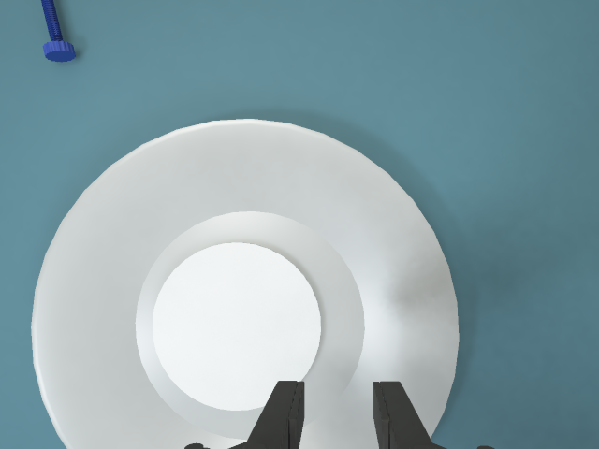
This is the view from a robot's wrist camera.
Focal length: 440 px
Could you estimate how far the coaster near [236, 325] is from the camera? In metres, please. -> Depth: 0.238 m.
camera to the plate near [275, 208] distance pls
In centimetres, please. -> Approximately 23.9 cm.
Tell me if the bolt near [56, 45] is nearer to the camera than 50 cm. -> yes
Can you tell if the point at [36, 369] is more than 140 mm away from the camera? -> yes
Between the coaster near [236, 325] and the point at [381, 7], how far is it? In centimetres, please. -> The distance is about 18.8 cm.
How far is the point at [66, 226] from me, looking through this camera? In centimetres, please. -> It's roughly 23.1 cm from the lens.
